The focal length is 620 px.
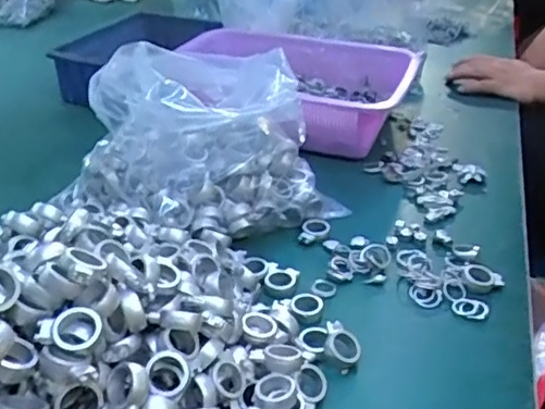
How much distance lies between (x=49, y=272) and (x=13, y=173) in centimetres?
39.5

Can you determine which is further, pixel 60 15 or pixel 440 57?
pixel 60 15

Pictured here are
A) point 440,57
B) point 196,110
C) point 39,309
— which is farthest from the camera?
point 440,57

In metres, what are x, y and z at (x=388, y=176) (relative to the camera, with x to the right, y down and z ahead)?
(0.124, -0.030, 0.661)

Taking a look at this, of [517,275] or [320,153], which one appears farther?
[320,153]

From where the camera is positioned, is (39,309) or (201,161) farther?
(201,161)

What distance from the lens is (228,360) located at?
0.402 metres

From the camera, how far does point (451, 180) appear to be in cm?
64.9

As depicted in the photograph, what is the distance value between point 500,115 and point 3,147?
2.009 feet

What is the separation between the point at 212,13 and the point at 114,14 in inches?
12.59

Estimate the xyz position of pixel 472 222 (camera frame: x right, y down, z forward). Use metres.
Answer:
(0.191, 0.017, 0.588)

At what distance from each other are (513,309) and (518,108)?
1.279ft

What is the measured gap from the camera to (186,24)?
950 millimetres

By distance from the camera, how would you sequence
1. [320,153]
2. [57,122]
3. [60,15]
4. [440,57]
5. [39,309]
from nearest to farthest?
[39,309], [320,153], [57,122], [440,57], [60,15]

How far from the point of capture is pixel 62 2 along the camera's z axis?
1.242m

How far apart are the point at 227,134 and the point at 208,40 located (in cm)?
31.3

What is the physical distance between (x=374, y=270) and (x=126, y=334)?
0.233 metres

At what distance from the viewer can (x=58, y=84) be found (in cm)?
86.8

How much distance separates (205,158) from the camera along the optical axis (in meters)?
0.582

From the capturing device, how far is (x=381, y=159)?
68.8cm

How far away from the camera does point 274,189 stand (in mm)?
573

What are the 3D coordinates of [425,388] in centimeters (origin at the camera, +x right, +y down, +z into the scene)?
(10.6, 12.8, 42.7)

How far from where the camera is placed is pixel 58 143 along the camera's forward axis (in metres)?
0.740
